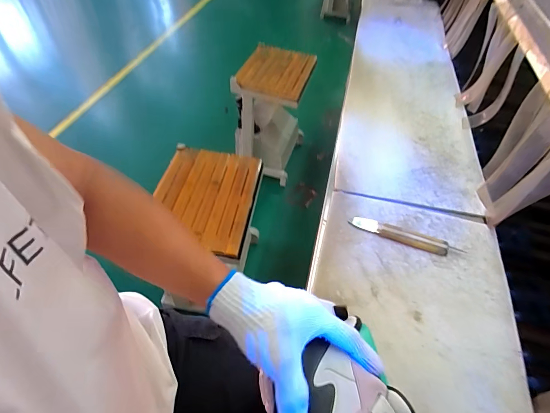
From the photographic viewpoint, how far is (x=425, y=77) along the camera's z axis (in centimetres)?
94.5

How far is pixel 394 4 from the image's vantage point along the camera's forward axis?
138.5 cm

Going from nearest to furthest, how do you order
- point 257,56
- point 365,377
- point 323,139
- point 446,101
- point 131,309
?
1. point 365,377
2. point 131,309
3. point 446,101
4. point 257,56
5. point 323,139

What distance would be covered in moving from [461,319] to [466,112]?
0.58 m

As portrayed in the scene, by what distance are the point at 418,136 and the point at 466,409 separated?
0.56 metres

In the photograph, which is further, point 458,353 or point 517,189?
point 517,189

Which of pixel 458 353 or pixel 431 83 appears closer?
pixel 458 353

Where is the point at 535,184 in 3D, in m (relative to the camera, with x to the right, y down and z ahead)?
(0.403, -0.034, 0.492)

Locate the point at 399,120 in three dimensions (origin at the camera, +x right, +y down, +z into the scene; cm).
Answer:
(31.4, -21.7, 80.1)

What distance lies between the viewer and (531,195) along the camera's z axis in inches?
19.05

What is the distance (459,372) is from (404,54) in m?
0.98

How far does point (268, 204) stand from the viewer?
1.58 metres

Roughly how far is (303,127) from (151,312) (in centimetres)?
169.6

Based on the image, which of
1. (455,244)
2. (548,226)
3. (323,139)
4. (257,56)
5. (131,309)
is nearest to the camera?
(131,309)

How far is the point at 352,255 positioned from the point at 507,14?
0.66 metres

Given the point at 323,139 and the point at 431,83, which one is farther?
the point at 323,139

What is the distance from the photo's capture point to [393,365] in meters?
0.42

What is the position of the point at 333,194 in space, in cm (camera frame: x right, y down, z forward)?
(11.5, -2.4, 62.2)

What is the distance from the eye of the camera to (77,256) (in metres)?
0.31

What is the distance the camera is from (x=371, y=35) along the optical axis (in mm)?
1083

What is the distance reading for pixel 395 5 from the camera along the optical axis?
1.39 metres

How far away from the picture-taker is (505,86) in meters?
0.70

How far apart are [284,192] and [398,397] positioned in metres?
1.33
